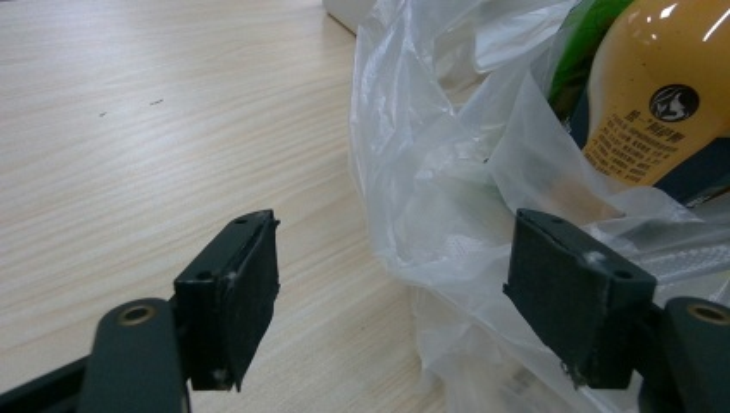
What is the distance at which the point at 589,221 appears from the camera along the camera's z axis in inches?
4.92

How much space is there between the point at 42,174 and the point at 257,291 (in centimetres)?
19.7

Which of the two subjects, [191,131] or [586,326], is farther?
[191,131]

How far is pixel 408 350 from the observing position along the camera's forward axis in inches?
6.49

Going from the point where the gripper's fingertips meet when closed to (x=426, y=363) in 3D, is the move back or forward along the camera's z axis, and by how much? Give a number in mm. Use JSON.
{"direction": "forward", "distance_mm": 46}

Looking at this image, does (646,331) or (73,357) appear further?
(73,357)

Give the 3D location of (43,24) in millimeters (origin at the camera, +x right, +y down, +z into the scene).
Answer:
(-264, -150, 306)

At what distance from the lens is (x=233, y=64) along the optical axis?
29.9 cm

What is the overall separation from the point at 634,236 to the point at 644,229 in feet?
0.036

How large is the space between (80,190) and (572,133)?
9.42 inches

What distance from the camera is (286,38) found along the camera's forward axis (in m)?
0.339

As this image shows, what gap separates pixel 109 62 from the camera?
282mm

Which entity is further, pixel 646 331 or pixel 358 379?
pixel 358 379

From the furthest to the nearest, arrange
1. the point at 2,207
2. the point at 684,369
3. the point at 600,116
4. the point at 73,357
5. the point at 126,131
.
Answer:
the point at 126,131, the point at 2,207, the point at 73,357, the point at 600,116, the point at 684,369

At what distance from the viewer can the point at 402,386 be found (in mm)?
154

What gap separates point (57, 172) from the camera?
20.6 centimetres

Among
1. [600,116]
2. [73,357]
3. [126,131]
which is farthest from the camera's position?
[126,131]

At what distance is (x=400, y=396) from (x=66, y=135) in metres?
0.242

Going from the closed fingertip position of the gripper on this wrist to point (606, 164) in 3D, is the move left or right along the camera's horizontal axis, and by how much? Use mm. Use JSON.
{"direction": "right", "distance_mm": 71}

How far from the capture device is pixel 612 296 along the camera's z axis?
64mm

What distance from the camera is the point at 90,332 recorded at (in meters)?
0.152

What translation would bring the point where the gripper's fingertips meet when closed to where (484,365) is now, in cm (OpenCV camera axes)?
(4.1, 6.0, 4.5)

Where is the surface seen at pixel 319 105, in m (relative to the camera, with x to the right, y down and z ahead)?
(-0.034, -0.075, 0.276)

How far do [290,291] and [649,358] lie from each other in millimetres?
142

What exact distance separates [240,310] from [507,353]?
134mm

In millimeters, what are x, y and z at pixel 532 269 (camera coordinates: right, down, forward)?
(39, 14, 86)

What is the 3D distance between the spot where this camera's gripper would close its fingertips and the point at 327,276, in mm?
81
